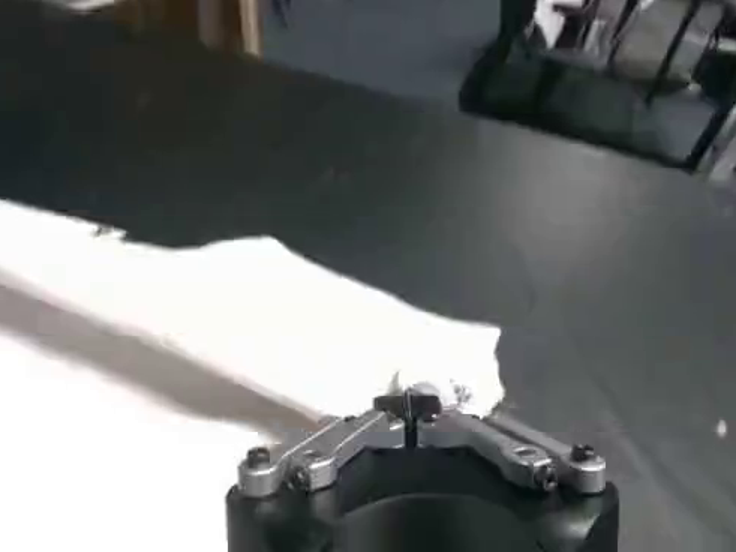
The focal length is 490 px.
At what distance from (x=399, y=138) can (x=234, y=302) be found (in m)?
0.279

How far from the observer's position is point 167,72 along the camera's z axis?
1.855ft

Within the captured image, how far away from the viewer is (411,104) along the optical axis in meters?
0.570

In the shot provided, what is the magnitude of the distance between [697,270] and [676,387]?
139 millimetres

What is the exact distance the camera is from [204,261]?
12.91 inches

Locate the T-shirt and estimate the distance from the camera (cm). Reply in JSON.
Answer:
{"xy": [200, 330], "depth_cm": 28.2}

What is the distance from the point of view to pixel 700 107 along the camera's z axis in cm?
293.0

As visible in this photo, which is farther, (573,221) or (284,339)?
(573,221)

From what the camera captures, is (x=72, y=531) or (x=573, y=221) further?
(x=573, y=221)

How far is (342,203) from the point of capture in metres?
0.409

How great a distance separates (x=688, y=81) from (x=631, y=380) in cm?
368.2

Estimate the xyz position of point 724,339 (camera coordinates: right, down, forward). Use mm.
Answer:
(251, 45, 333)

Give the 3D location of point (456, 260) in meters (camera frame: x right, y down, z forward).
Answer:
(0.067, -0.012, 0.367)

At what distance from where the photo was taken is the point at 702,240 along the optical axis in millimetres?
422

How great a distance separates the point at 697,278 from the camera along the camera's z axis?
0.382 meters

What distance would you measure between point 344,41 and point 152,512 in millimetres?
3454

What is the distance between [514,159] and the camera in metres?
0.495

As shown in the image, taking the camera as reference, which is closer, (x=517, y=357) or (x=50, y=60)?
(x=517, y=357)
